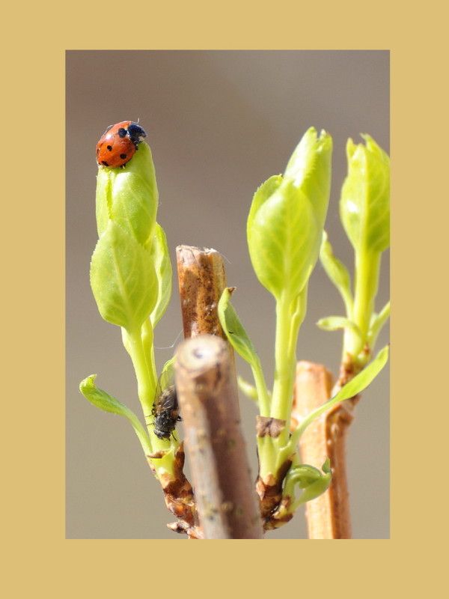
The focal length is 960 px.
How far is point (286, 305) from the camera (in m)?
0.12
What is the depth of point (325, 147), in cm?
12.2
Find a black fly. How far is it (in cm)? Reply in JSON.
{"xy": [165, 412], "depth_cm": 12.3}
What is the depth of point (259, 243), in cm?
12.0
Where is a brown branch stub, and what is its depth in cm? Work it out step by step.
Location: (215, 439)
Edge pixels: (197, 336), (233, 537)
Span in the image = √((233 - 197)² + (537 - 336)²) = 204 px
Actual span ≈ 2.1 cm
Depth = focal length × actual span / span in the image = 960 × 2.1 / 204 = 9.9 cm
